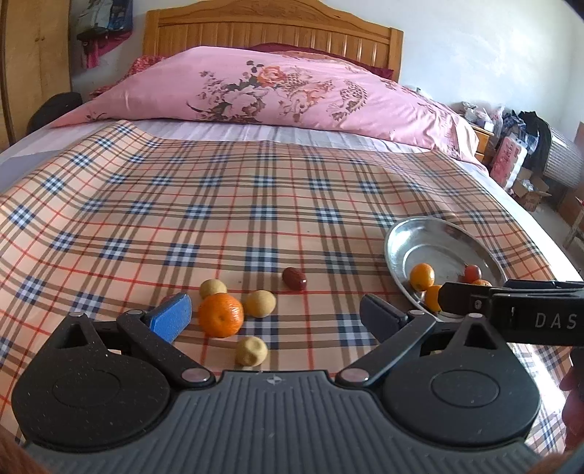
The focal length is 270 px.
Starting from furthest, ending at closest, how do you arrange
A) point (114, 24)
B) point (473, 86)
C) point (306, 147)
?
point (473, 86) > point (114, 24) > point (306, 147)

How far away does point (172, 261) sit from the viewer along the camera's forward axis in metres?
0.32

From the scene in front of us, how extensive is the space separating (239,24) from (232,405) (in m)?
2.13

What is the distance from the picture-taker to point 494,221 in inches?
15.77

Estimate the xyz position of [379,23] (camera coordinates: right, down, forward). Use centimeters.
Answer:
(77.5, -157.9, 150.1)

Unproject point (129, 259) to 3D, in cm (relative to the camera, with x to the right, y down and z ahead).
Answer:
(-19.0, 3.6, 31.0)

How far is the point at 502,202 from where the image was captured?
2.065ft

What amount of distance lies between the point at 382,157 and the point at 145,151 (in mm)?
589

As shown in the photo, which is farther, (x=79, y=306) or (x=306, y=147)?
(x=306, y=147)

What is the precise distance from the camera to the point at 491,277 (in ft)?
1.02

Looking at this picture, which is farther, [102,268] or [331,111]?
[331,111]

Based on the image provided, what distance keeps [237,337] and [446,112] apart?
127.4 centimetres

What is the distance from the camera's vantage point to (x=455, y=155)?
34.63 inches

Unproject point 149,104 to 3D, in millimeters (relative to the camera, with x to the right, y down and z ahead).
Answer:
(-410, -405, 734)

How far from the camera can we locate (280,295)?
292 millimetres

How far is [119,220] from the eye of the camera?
1.204 feet

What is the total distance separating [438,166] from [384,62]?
157.4 cm

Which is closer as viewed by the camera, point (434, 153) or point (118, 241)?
point (118, 241)

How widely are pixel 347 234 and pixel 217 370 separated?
0.839ft

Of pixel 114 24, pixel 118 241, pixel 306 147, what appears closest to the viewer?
pixel 118 241

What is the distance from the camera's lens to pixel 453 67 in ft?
5.38

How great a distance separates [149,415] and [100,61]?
102.10 inches

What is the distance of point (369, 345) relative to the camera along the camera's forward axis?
0.801 ft
